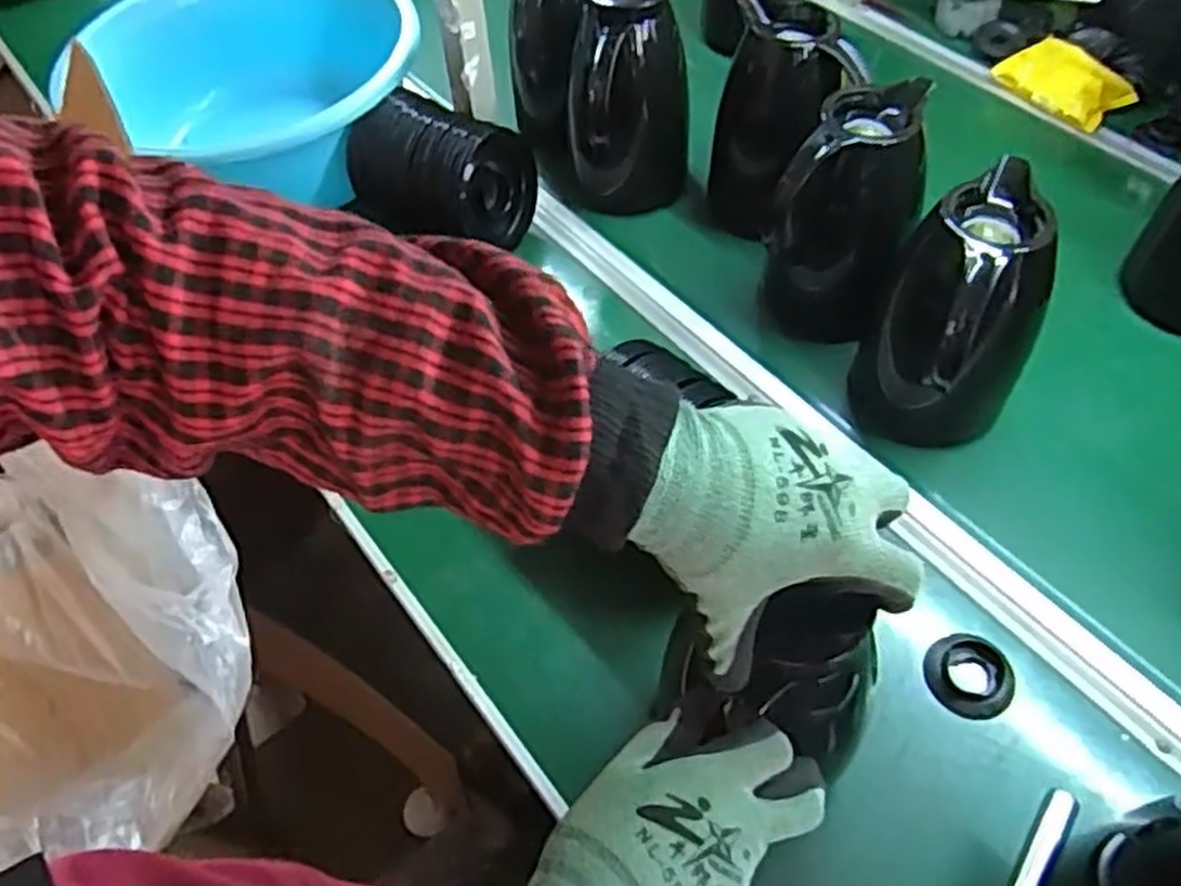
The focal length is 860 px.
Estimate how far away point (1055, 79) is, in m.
0.891
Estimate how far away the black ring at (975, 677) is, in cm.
60.9
